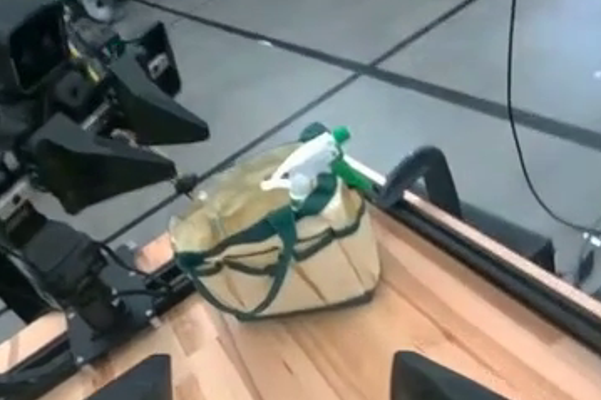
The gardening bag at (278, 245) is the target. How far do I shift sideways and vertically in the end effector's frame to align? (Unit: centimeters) It's 3.2 centimeters to the right and 8.9 centimeters down in the gripper's frame.
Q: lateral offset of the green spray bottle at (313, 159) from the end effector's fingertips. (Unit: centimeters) Should be 6.4 centimeters to the right.
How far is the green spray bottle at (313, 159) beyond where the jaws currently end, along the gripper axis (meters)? Still 0.414 meters.
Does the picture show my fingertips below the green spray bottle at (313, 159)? Yes.
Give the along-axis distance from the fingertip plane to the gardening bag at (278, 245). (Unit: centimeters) Close to 38.9 centimeters.
